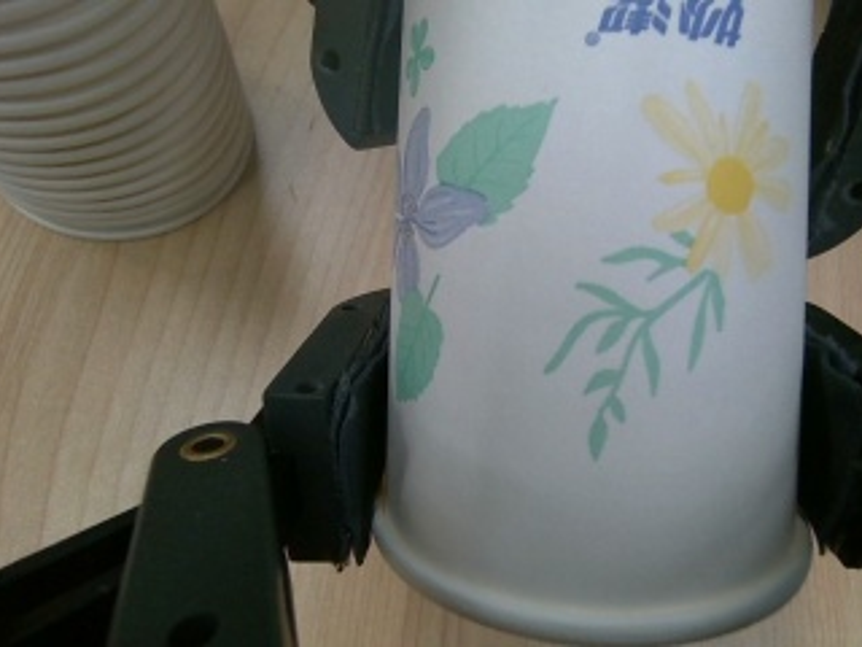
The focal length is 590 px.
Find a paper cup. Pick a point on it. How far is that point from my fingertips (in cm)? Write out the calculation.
Where the fingertips would meet: pixel (564, 334), depth ≈ 11.2 cm
Paper cup: pixel (588, 518), depth ≈ 6.1 cm
Forward = object depth - fingertip depth = 6.1 - 11.2 = -5.1 cm
Right of the fingertips ≈ -0.2 cm
Down from the fingertips ≈ 1.8 cm
Distance = sqrt(forward^2 + right^2 + down^2) = sqrt((-5.1)^2 + (-0.2)^2 + 1.8^2) = 5.4 cm
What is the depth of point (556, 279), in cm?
6.1
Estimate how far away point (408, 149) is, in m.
0.069
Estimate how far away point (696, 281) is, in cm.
6.1
